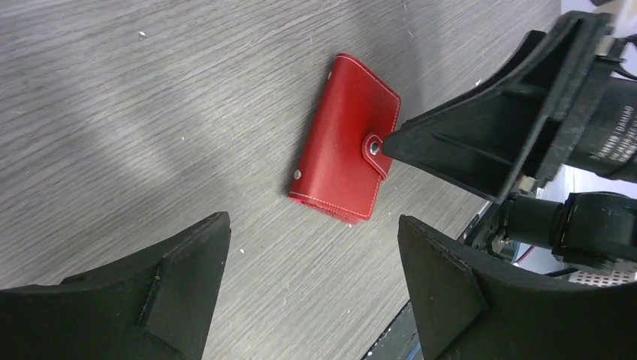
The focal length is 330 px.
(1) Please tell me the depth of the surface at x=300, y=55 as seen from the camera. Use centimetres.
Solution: roughly 21.3 centimetres
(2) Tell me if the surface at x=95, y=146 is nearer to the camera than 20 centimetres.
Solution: yes
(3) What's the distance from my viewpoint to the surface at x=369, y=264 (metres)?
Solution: roughly 0.289 metres
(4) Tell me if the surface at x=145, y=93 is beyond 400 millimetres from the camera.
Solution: no
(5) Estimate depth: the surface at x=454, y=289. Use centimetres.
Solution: roughly 8.8 centimetres
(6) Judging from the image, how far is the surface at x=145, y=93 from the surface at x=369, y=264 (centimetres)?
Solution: roughly 21.9 centimetres
